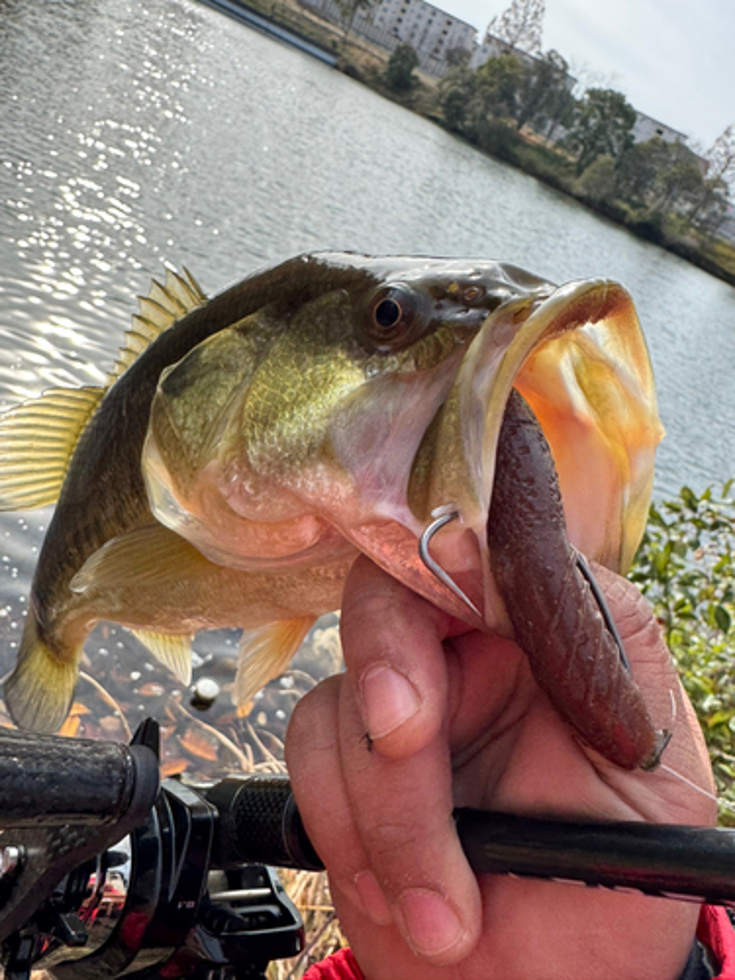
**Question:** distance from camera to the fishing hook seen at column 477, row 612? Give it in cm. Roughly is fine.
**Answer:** 30 cm

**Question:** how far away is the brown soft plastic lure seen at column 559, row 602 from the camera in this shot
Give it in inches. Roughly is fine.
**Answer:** 11 in

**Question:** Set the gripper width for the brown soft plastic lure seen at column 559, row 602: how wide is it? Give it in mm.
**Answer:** 18 mm

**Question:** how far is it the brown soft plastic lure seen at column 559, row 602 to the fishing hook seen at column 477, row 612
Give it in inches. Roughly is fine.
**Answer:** 1 in

